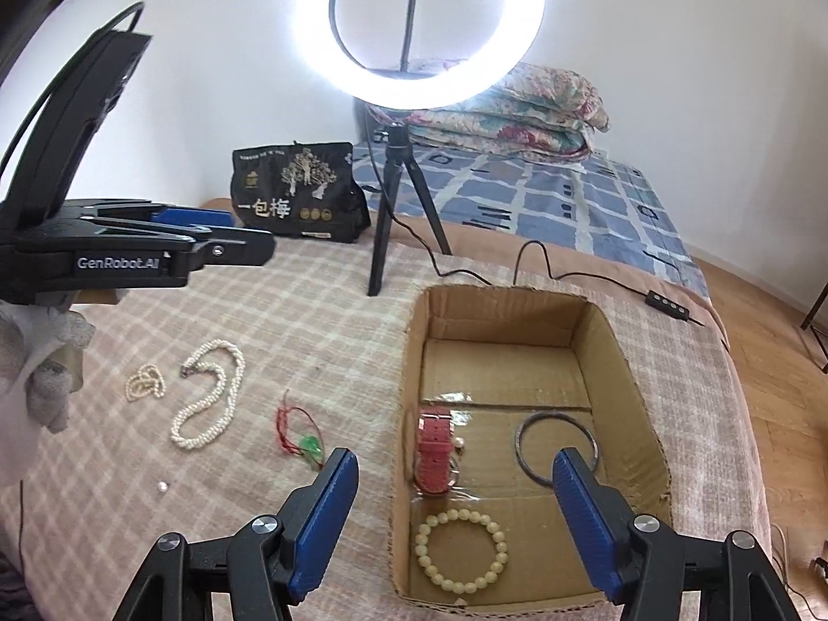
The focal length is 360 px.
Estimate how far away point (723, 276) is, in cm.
128.3
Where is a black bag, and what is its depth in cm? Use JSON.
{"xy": [300, 188], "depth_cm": 43.5}
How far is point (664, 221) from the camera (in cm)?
76.0
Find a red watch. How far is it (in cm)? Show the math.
Pixel: (435, 424)
Opposite edges: (434, 407), (434, 494)
Size in the image = 494 − 407 = 87 px
True size ≈ 5.4 cm
Distance from the camera = focal length × true size / size in the image = 360 × 5.4 / 87 = 22.3 cm
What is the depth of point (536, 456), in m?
0.267
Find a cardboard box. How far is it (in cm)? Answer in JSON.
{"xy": [496, 356], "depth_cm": 33.5}
